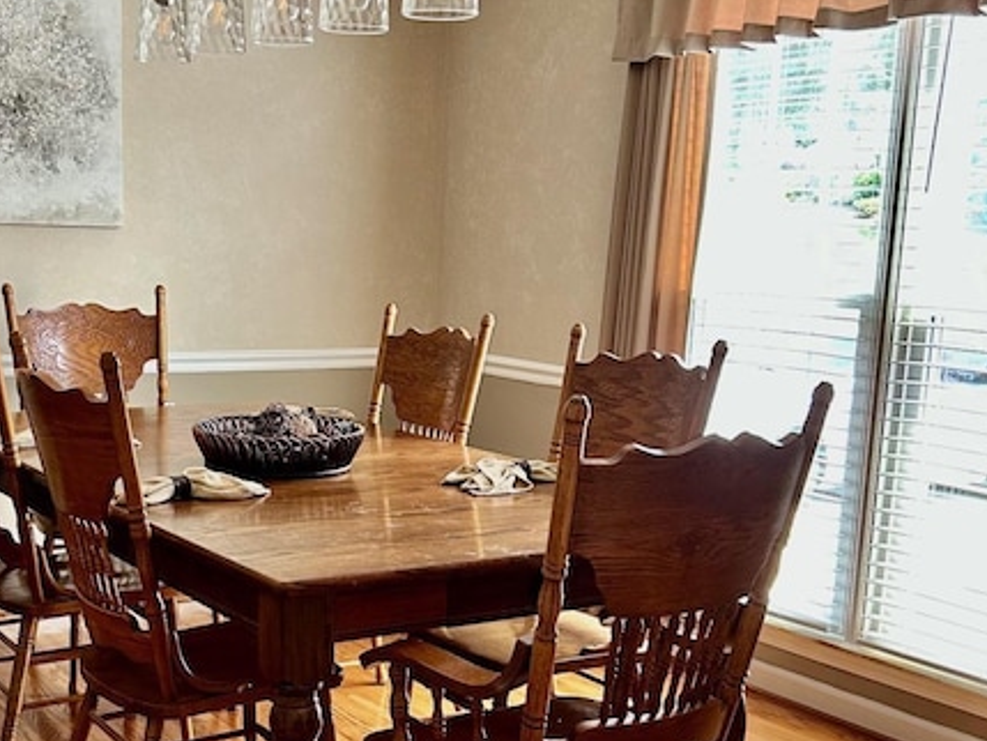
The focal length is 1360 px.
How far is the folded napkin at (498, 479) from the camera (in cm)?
283.8
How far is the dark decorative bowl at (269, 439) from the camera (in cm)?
290.6
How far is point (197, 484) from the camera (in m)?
2.662
